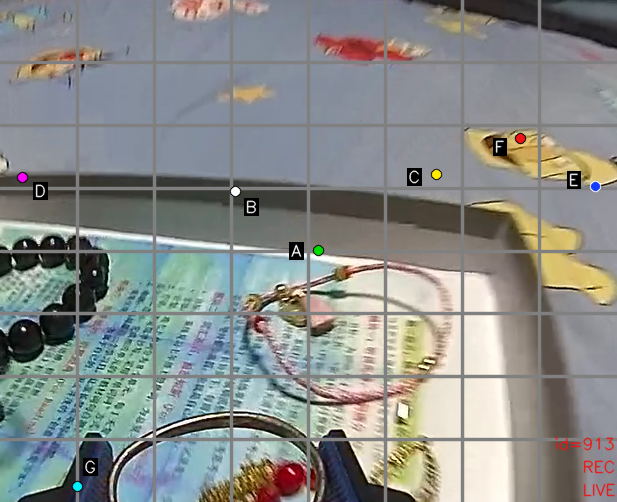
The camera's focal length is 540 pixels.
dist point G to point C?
29.4 cm
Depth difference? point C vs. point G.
24.9 cm
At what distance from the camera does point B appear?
24.5 cm
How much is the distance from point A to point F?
24.1 cm
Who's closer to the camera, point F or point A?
Point A
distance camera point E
34.4 cm
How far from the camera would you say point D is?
25.7 cm
